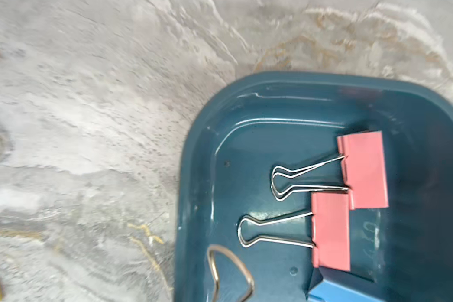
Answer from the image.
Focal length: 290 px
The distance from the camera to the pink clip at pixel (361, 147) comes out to 19.9 centimetres.
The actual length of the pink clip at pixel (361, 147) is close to 4.8 centimetres.
